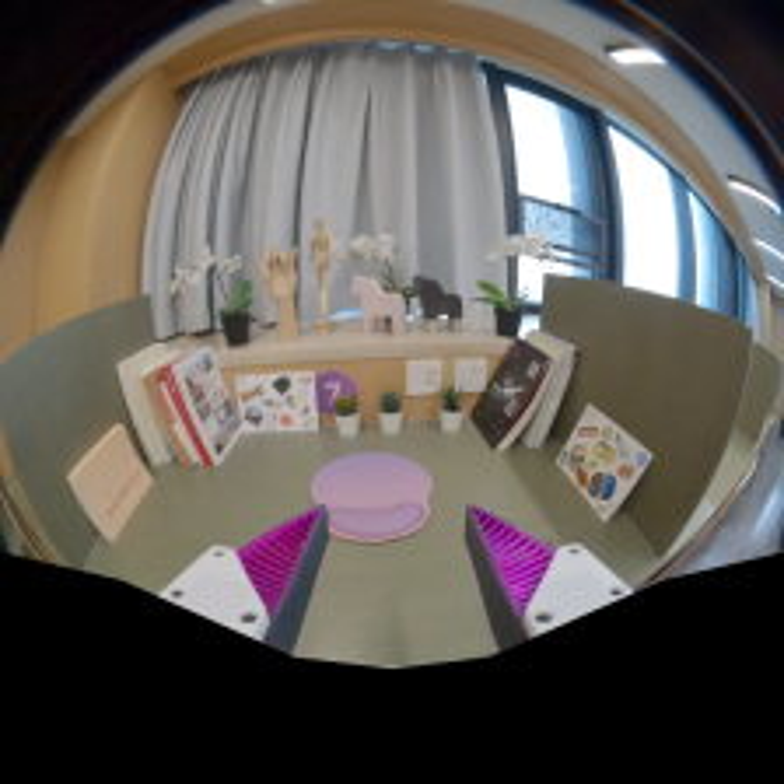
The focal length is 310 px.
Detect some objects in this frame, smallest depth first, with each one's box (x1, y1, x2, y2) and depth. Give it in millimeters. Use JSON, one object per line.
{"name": "book", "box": [556, 402, 654, 522], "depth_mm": 470}
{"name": "purple round card", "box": [312, 452, 434, 542], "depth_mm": 535}
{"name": "book", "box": [116, 343, 178, 466], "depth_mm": 548}
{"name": "book", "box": [161, 346, 242, 466], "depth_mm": 571}
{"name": "book", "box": [522, 329, 578, 448], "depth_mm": 587}
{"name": "white orchid plant", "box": [476, 231, 553, 312], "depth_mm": 604}
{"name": "book", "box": [472, 340, 553, 452], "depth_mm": 656}
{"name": "wooden mannequin figure", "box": [259, 245, 298, 343], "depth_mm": 689}
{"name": "small potted plant", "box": [332, 396, 360, 438], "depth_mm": 721}
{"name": "white orchid plant", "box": [168, 245, 252, 318], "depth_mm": 725}
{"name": "small potted plant", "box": [378, 392, 402, 434], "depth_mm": 736}
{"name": "small potted plant", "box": [441, 385, 462, 434], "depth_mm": 736}
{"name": "sticker sheet", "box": [234, 371, 318, 434], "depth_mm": 738}
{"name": "purple round card", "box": [315, 371, 357, 416], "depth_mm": 744}
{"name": "pink horse figurine", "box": [350, 276, 406, 336], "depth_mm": 764}
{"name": "wooden mannequin figure", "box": [312, 217, 343, 329], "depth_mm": 765}
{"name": "black horse figurine", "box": [413, 276, 462, 322], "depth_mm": 771}
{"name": "white orchid plant", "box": [350, 234, 416, 301], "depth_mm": 781}

